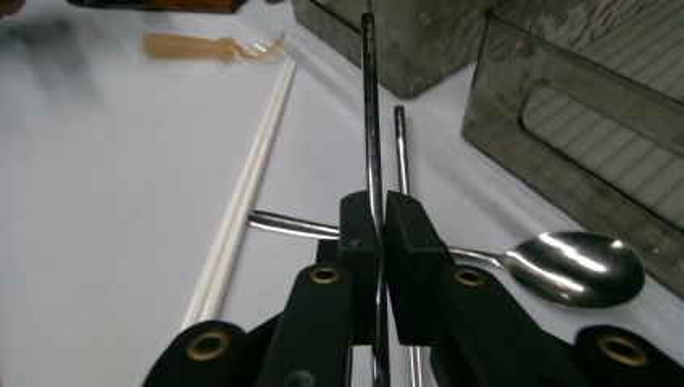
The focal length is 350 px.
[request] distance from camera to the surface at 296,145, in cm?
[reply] About 22.3 centimeters.
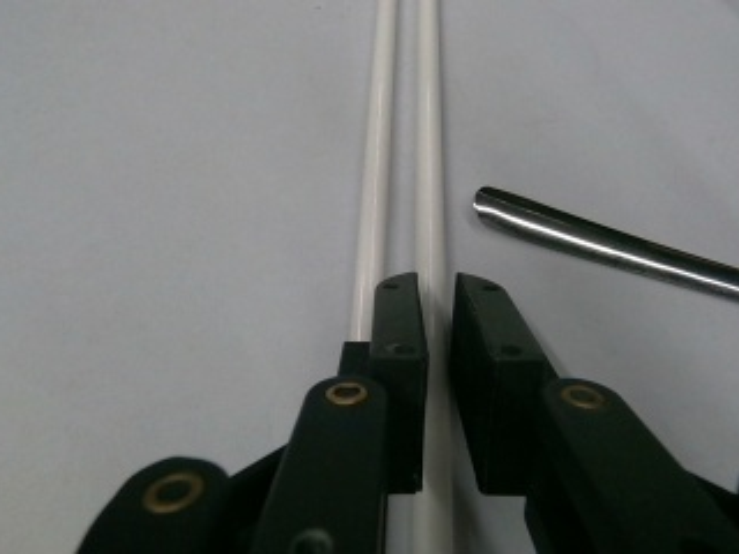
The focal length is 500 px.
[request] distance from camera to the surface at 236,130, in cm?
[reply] About 13.1 centimeters.
